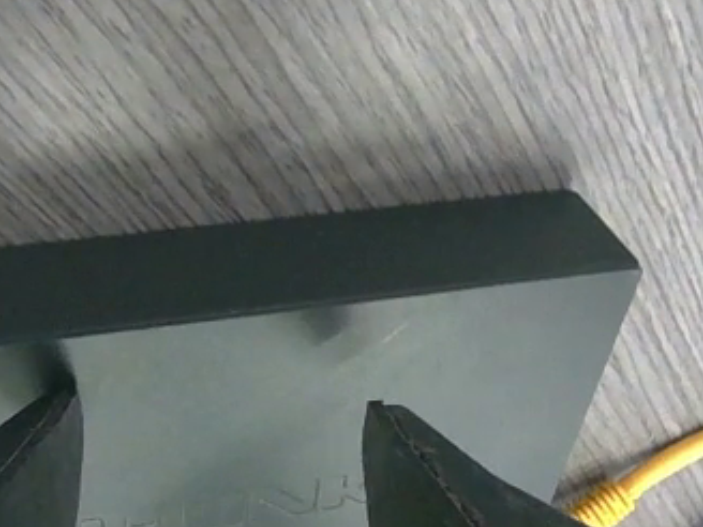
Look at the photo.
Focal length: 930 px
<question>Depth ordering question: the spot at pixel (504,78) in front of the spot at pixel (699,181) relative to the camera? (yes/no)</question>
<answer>Yes.</answer>
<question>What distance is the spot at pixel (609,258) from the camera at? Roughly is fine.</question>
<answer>Around 17 cm.</answer>
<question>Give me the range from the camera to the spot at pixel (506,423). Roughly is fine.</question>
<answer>Around 18 cm.</answer>
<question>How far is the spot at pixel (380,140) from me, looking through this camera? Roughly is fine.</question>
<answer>Around 16 cm.</answer>
